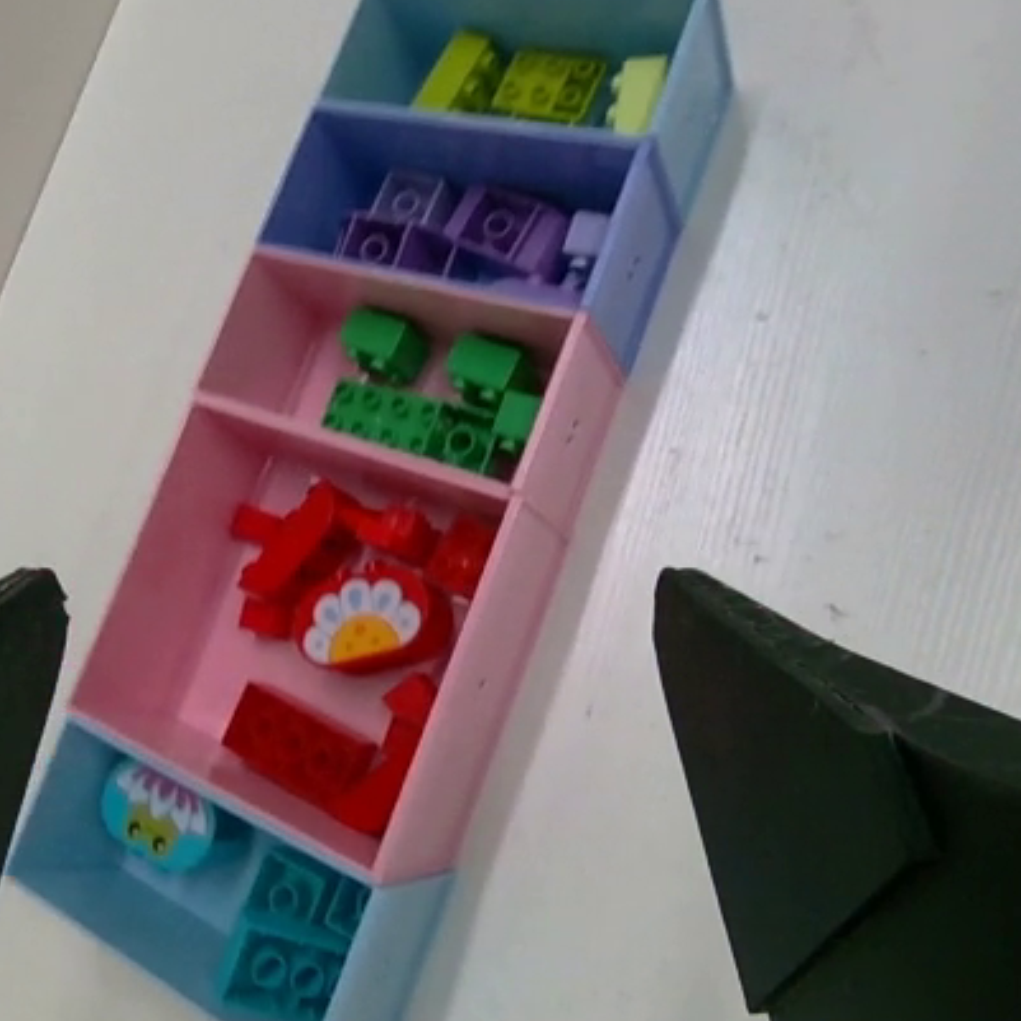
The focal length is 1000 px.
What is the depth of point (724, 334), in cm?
42.7
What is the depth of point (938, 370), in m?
0.39
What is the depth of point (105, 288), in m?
0.59
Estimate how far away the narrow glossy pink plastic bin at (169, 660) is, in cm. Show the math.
Actual size ≈ 17.5 cm
Edge pixels: (127, 567), (504, 708)
Size in pixels = sqrt((504 - 127)^2 + (708 - 567)^2) = 403 px
Depth = focal length * actual size / size in pixels = 1000 * 17.5 / 403 = 43.4 cm
